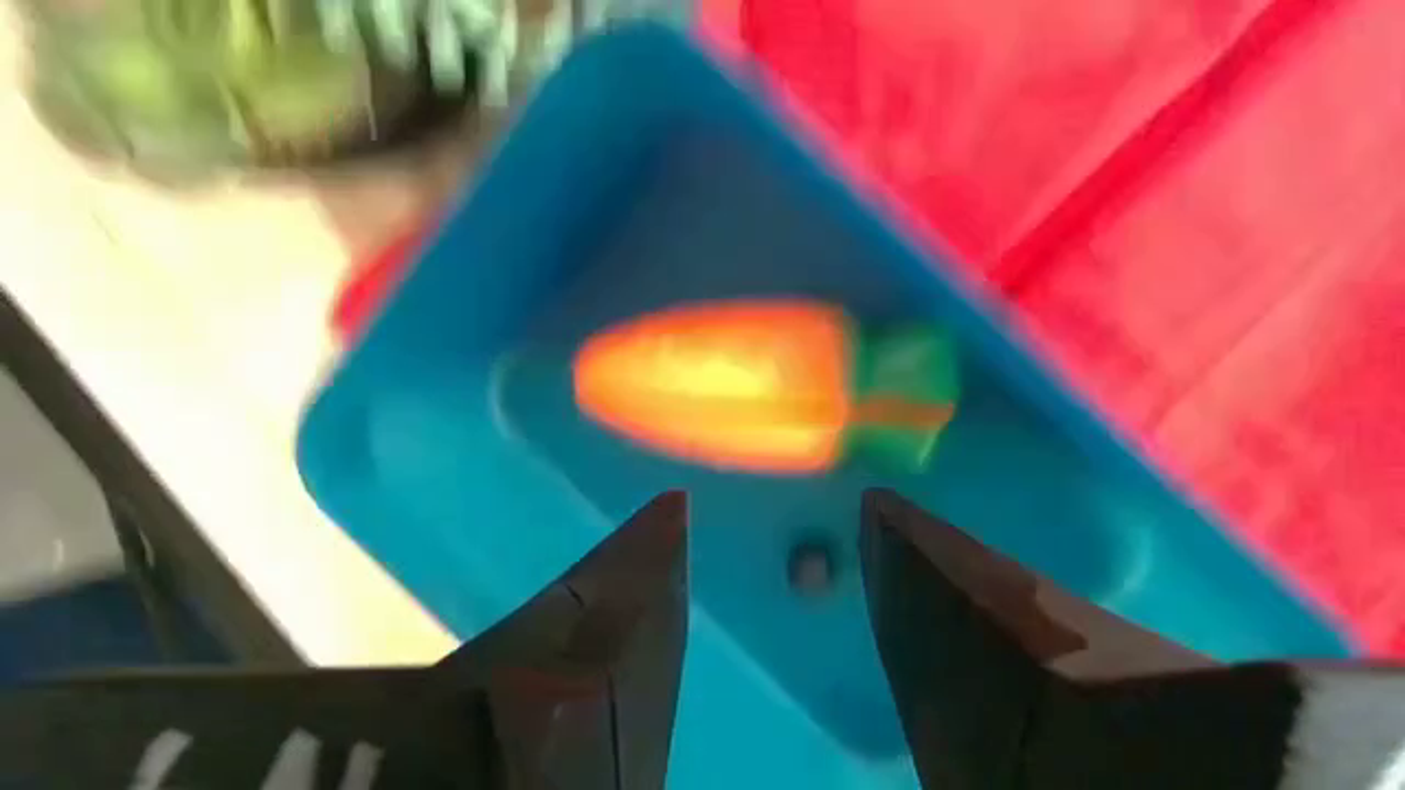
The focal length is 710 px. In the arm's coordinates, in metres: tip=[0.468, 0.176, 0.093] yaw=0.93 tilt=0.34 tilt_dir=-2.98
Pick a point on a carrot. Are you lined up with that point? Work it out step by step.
Carrot: at (725, 385)
Going straight down, the gripper lands at: (821, 446)
Gap right in the picture ≈ -0.022 m
Gap up in the picture ≈ 0.014 m
Picture right, in the arm's axes = (cos(yaw), sin(yaw)) = (cos(0.93), sin(0.93)) = (0.598, 0.802)
Picture up, in the arm's axes = (-sin(yaw), cos(yaw)) = (-0.802, 0.598)
Move = gap right · picture right + gap up · picture up = -0.022 · (0.598, 0.802) + 0.014 · (-0.802, 0.598) = (-0.024, -0.009) m
Target = tip + move = (0.468, 0.176) + (-0.024, -0.009) = (0.444, 0.167) m
Length of the move = √((-0.024)² + (-0.009)²) = 0.026 m
Lined up (within 0.02 m)? 0.026 ≥ 0.02, so no
